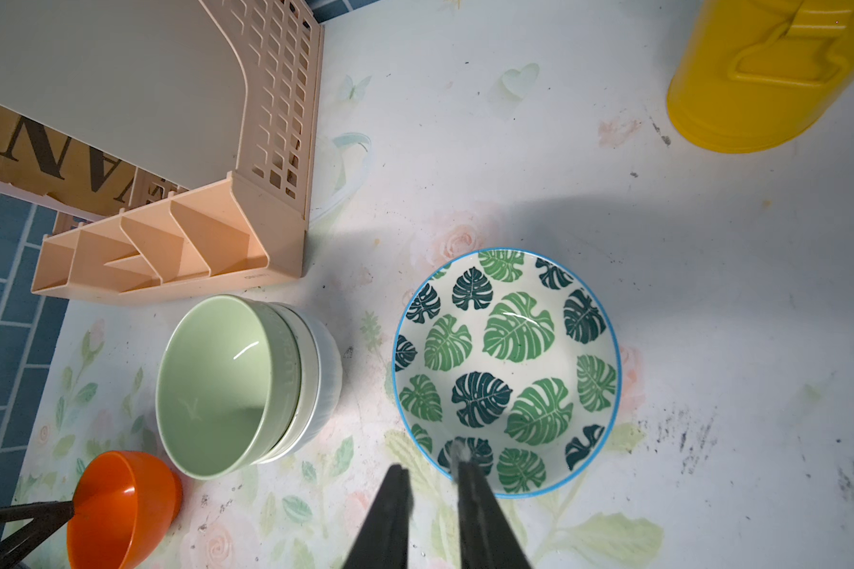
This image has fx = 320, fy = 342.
Question: Suppose you drive the end effector forward by 20 centimeters. Would you still come up short of the pale green bowl at pixel column 214, row 381?
Answer: no

Question: What movement along the gripper's own three axes takes its tips to the yellow pencil cup? Reply in plain English.
Answer: Move the gripper 18.3 centimeters to the right, 11.0 centimeters up and 14.5 centimeters forward.

Question: Tell me which way, left or right, the TCP should go for the green-leaf bowl at pixel column 506, row 367. Reply in plain English.
Answer: I'm going with right.

Question: Which side would I find the pale green bowl at pixel column 214, row 381 on relative to my fingers, left or right? Reply in plain English.
Answer: Looks like left.

